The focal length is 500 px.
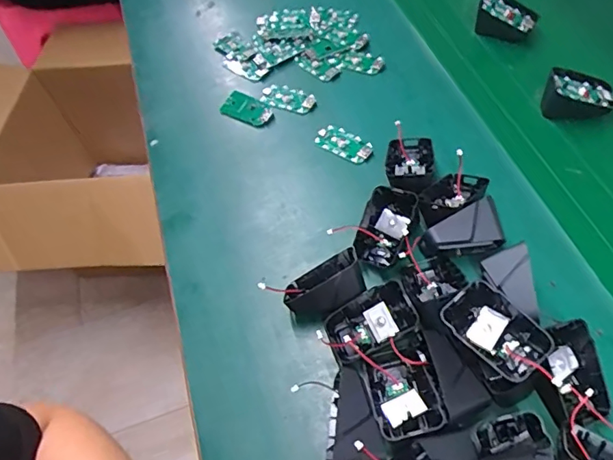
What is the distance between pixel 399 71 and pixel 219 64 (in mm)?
224

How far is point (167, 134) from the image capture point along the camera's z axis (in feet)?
1.870

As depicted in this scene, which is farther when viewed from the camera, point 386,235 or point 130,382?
point 130,382

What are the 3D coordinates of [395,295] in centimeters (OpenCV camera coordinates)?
(7.1, 5.2, 39.7)

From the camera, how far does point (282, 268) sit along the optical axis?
17.73 inches

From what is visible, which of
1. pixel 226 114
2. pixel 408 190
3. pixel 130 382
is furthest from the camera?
pixel 130 382

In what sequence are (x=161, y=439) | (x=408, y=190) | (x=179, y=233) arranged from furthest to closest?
1. (x=161, y=439)
2. (x=179, y=233)
3. (x=408, y=190)

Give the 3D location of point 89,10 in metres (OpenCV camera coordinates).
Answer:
(-0.531, -0.538, 1.258)

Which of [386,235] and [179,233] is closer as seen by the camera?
[386,235]

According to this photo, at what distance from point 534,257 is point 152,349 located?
105.9 centimetres

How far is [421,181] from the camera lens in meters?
0.448

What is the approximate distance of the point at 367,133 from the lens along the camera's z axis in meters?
0.521

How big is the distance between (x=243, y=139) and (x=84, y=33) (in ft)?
3.360

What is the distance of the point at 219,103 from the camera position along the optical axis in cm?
58.3

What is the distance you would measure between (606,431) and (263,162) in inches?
15.05

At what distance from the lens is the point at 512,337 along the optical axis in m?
0.349

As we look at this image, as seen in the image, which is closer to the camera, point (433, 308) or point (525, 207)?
point (433, 308)

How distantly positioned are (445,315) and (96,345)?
3.913 ft

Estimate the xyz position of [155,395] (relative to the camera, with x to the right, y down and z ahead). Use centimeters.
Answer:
(-35.2, 38.7, 119.4)

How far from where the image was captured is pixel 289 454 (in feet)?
1.203

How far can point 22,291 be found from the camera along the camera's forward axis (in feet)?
4.567

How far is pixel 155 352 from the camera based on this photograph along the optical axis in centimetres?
126.2

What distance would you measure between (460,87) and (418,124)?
8.3 centimetres
